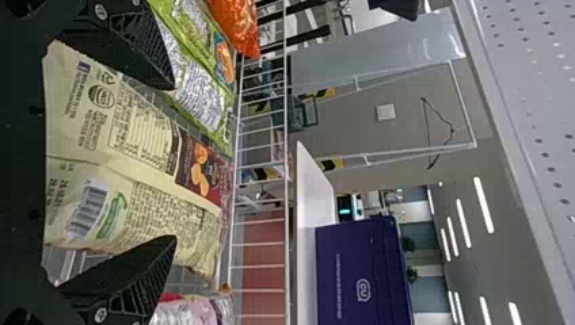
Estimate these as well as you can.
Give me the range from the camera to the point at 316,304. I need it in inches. Approximately 43.4 in.
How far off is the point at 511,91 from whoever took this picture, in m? Approximately 0.324 m.
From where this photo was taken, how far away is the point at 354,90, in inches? Approximately 94.6 in.
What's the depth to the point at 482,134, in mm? Approximately 1884 mm.
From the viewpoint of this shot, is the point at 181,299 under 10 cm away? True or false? False.
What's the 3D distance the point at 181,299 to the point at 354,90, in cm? Approximately 234.7 cm.
